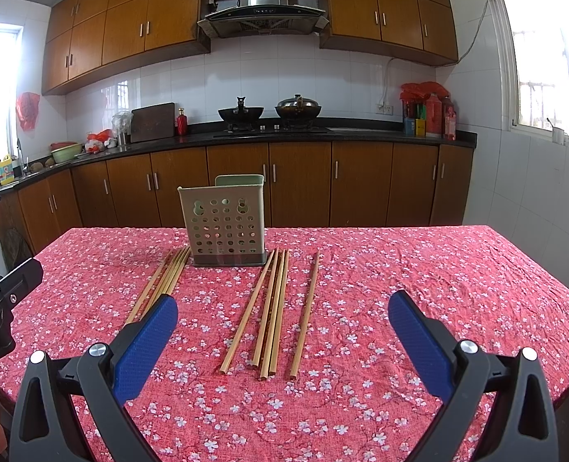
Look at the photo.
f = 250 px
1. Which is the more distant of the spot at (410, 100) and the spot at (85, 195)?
The spot at (410, 100)
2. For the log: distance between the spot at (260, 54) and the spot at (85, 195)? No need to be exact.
1.7 m
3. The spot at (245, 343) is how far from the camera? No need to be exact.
0.3 m
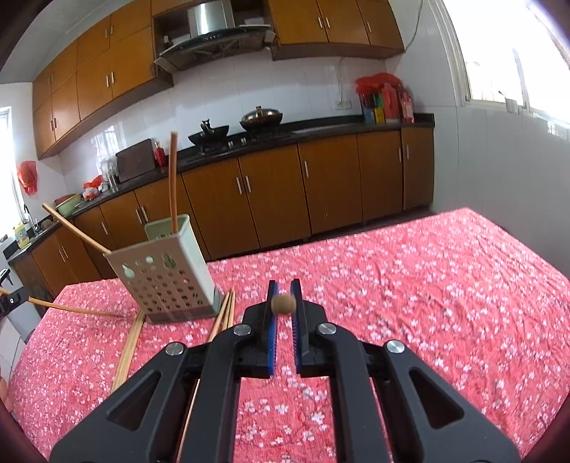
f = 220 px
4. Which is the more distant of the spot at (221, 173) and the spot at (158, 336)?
The spot at (221, 173)
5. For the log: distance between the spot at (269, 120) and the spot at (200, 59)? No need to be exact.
0.9 m
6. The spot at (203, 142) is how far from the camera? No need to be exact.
1.4 m
